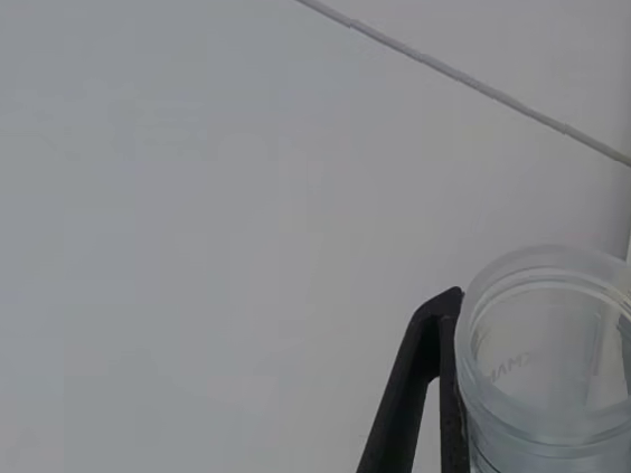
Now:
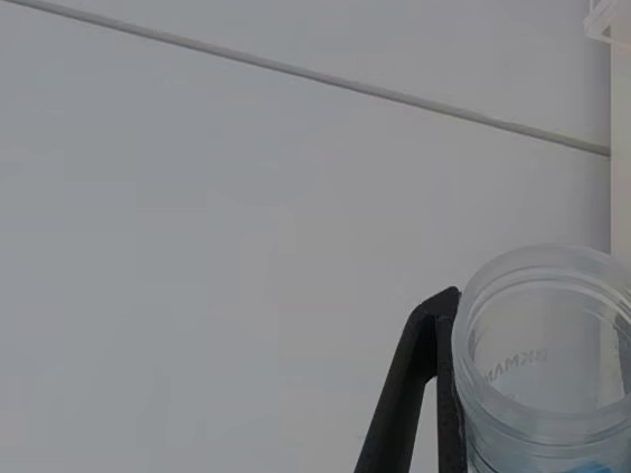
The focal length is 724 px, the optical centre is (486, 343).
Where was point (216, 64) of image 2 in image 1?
[275, 2]
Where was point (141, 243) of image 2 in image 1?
[173, 169]
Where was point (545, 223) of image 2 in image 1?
[568, 222]
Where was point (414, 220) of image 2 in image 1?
[445, 197]
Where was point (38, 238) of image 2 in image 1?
[68, 145]
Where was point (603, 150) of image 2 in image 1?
out of view
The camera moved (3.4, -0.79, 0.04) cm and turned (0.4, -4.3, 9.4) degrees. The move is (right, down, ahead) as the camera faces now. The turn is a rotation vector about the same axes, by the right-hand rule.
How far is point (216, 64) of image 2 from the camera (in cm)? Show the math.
Same point in image 1: (275, 2)
Lens distortion: small
Corrected for the turn = (275, 2) rotated by (-0.4, 4.3, -9.4) degrees = (282, 49)
Parallax in x = 282 − 216 = 66 px
Pixels from centre = 282 − 486 = -204 px
Depth = (focal length × move right − pixels from centre × move ahead) / parallax = (724 × 3.4 − (-204) × 0.04) / 66 = (2461.6 − (-8.16)) / 66 = 2469.76 / 66 = 37.4 cm
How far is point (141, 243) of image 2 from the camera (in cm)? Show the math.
Same point in image 1: (173, 169)
Lens distortion: small
Corrected for the turn = (173, 169) rotated by (-0.4, 4.3, -9.4) degrees = (213, 227)
Parallax in x = 213 − 141 = 72 px
Pixels from centre = 213 − 486 = -273 px
Depth = (focal length × move right − pixels from centre × move ahead) / parallax = (724 × 3.4 − (-273) × 0.04) / 72 = (2461.6 − (-10.92)) / 72 = 2472.52 / 72 = 34.3 cm
